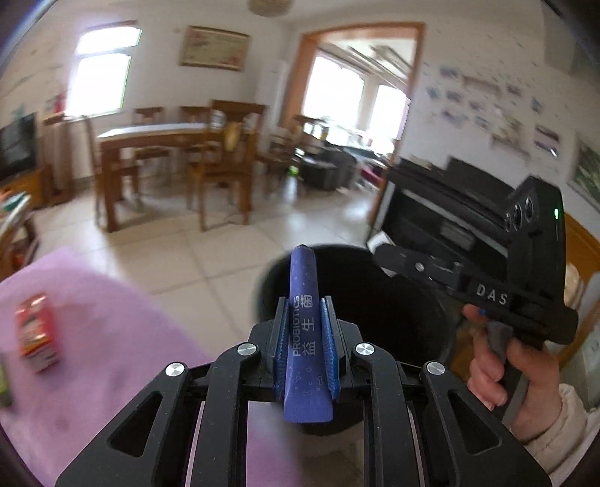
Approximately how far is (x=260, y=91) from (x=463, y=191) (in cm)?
287.3

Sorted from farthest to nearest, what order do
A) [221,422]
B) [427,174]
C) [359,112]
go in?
[359,112] → [427,174] → [221,422]

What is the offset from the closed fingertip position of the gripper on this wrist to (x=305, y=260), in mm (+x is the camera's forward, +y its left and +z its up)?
(13, -4, 29)

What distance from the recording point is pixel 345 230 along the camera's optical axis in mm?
2224

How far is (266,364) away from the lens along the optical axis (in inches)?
3.02

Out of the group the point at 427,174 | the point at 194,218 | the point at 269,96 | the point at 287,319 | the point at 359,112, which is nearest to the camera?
the point at 287,319

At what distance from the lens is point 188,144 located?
147.2 centimetres

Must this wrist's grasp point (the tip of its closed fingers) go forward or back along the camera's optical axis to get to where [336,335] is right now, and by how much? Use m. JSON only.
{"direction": "back", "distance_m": 0.041}

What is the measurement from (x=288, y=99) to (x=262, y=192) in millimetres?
1691

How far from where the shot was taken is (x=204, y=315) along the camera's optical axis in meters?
1.063

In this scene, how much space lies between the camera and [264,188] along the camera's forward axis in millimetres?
2614

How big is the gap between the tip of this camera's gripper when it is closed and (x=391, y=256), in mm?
82

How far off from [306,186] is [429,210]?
1.747m

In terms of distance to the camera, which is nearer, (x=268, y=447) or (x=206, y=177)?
(x=268, y=447)

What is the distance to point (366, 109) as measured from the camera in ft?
12.664

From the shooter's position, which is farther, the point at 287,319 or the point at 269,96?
the point at 269,96

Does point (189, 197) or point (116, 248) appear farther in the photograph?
point (189, 197)

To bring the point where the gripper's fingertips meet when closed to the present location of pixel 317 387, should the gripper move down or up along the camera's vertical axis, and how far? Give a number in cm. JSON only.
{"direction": "down", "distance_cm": 2.3}

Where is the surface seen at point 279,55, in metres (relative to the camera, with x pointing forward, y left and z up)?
(2.677, 0.318, 3.099)

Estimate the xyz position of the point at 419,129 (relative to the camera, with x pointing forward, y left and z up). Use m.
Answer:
(1.728, -1.117, 1.140)

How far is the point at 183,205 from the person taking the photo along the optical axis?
6.589 feet

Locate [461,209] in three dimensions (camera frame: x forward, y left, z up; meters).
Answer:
(1.286, -1.109, 0.288)

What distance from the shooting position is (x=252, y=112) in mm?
1370

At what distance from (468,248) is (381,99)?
3.896 metres

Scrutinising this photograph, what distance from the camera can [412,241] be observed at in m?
1.450

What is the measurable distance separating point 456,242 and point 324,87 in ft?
11.285

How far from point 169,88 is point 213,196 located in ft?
5.815
